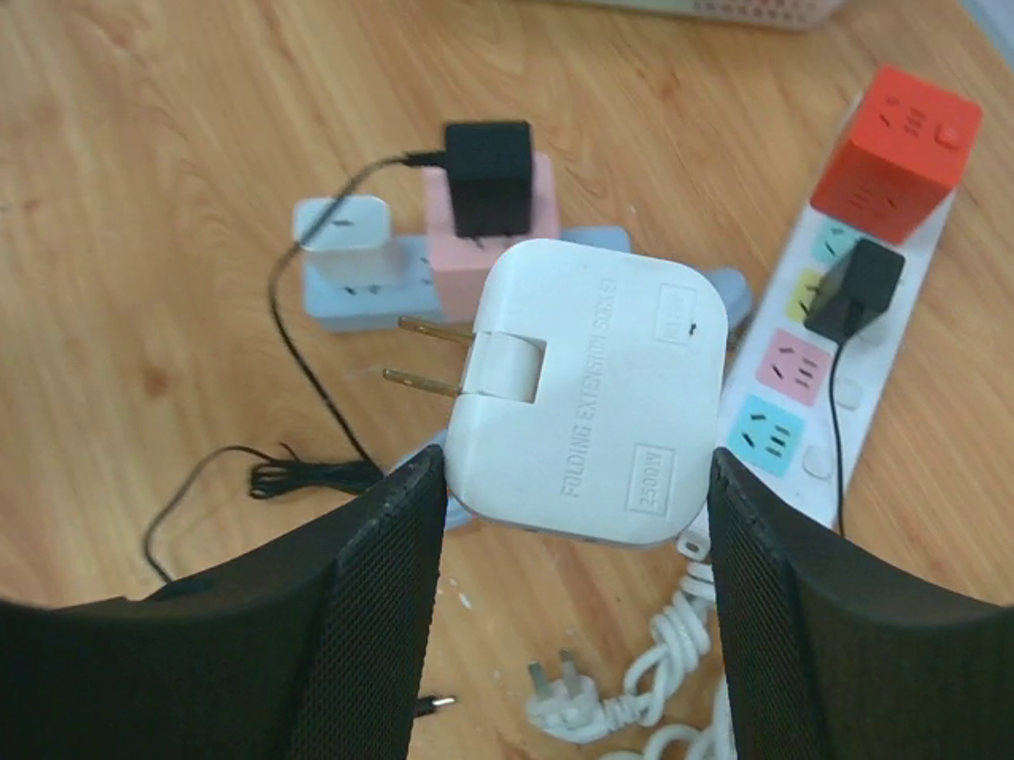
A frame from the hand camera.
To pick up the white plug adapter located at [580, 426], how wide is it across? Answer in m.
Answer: roughly 0.054 m
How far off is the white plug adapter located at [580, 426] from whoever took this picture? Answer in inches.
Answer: 5.6 in from the camera.
